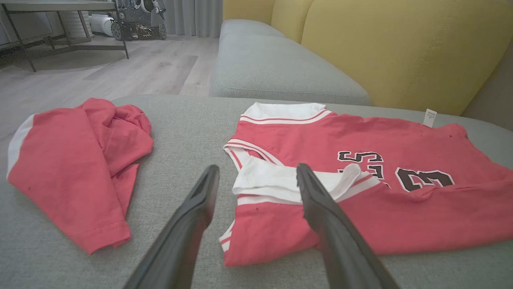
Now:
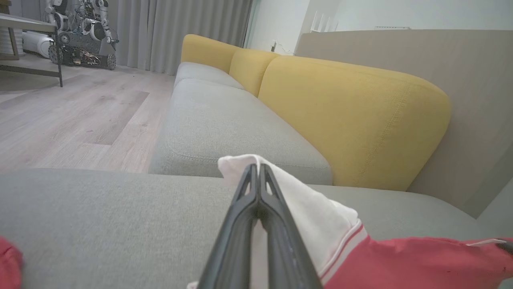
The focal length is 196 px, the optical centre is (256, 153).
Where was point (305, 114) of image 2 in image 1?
[347, 50]
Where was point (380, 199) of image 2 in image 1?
[410, 112]
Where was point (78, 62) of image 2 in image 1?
[136, 35]
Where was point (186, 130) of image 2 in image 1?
[232, 70]
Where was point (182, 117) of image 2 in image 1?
[228, 61]
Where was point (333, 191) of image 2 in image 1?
[362, 105]
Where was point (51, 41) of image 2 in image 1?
[111, 19]
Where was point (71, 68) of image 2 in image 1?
[132, 42]
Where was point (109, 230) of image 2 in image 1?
[190, 114]
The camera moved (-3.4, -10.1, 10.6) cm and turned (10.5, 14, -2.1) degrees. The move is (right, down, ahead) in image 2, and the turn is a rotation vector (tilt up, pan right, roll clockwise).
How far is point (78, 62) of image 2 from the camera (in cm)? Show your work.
In image 1: (136, 35)
Lens distortion: too large to triangulate
Depth ≈ 221.9 cm
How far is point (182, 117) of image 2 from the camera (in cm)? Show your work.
In image 1: (228, 61)
Lens distortion: small
With the camera's turn undone = (228, 61) rotated by (-10.5, -14, 2.1) degrees = (183, 96)
Shift in y = 96 - 117 = -21 px
Pixels from centre = 96 - 153 = -57 px
Depth = (focal length × move down - pixels from centre × move ahead) / shift = (196 × (-10.1) - (-57) × 10.6) / (-21) = (-1979.6 - (-604.2)) / (-21) = -1375.4 / (-21) = 65.5 cm
